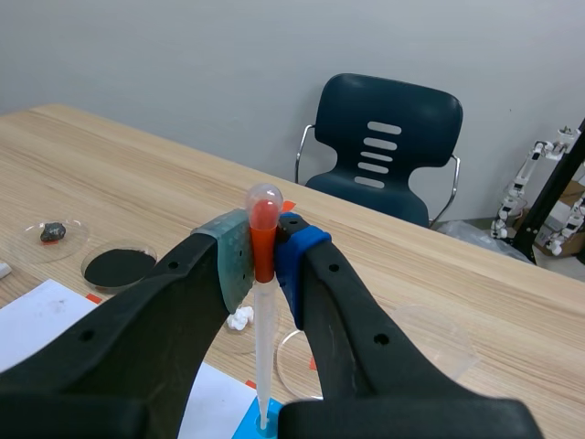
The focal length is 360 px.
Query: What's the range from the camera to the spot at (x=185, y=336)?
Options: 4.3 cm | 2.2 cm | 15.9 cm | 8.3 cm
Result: 8.3 cm
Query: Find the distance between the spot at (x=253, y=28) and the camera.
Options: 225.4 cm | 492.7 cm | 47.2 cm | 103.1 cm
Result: 103.1 cm
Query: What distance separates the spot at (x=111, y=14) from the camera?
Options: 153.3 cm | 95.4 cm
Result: 95.4 cm
